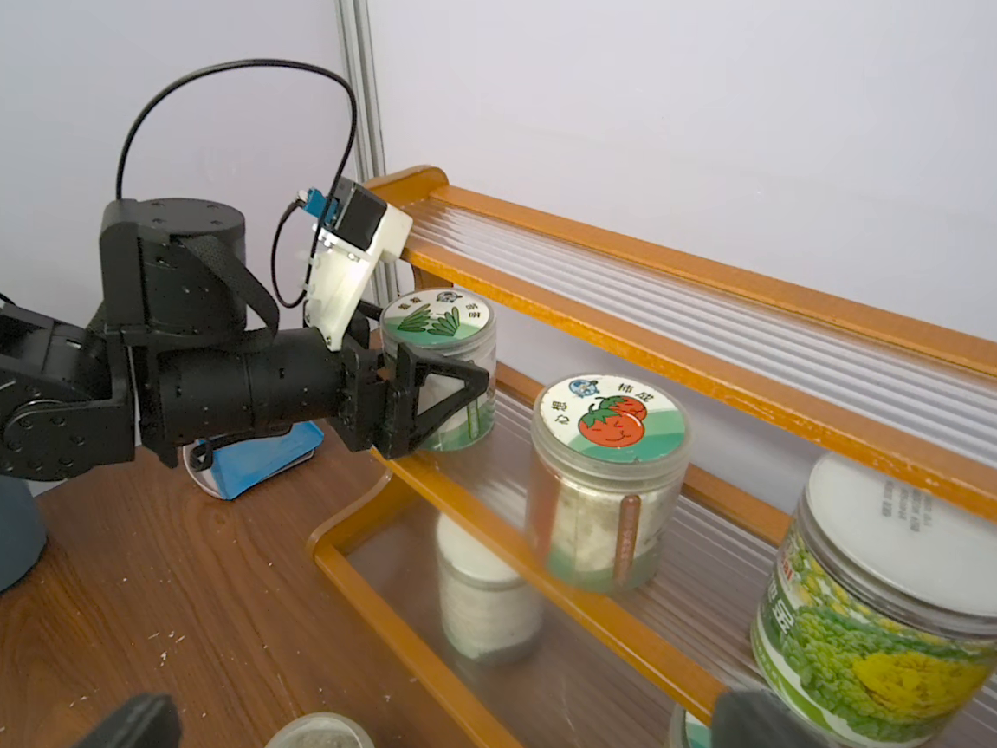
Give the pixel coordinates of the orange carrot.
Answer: I don't see an orange carrot.
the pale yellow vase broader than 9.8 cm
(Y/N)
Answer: I don't see the pale yellow vase anywhere in the frame.
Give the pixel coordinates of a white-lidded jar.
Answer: column 892, row 635
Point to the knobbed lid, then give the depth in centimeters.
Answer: I can't find the knobbed lid in this picture.
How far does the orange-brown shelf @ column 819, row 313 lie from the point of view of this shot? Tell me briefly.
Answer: That's 27.9 cm.
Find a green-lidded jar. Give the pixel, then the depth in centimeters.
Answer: column 441, row 321, 41.6 cm
